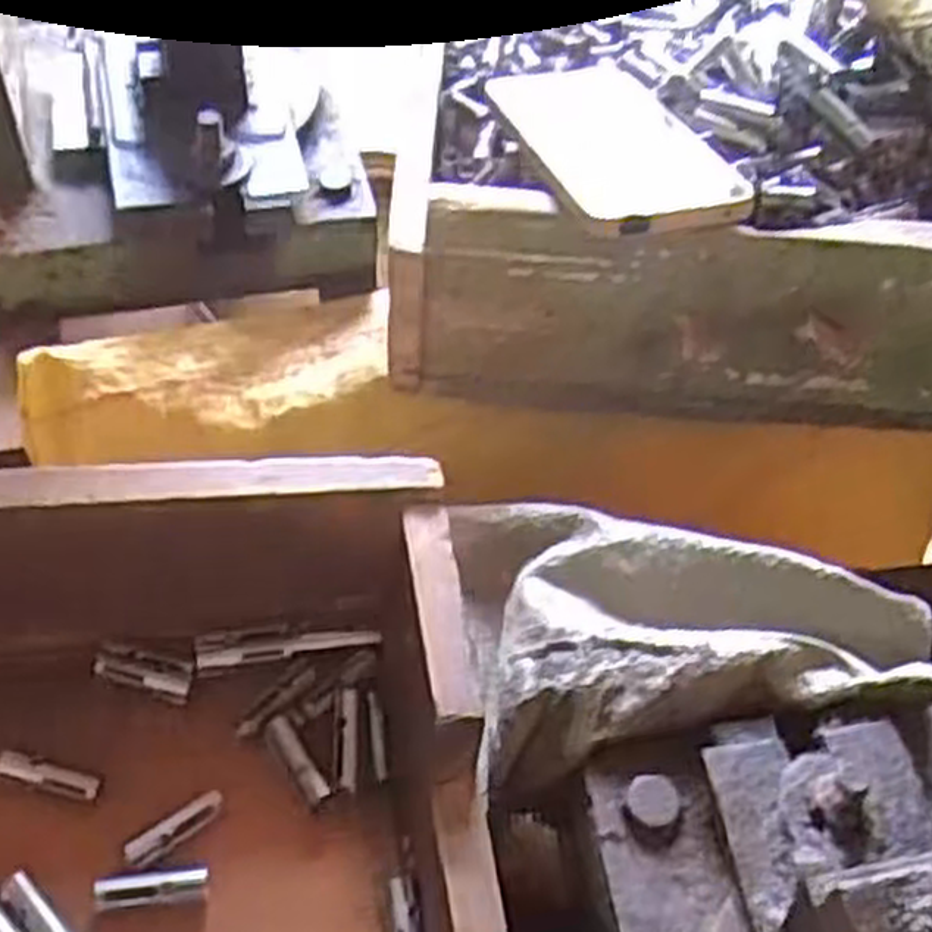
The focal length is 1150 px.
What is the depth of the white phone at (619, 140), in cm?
55.0
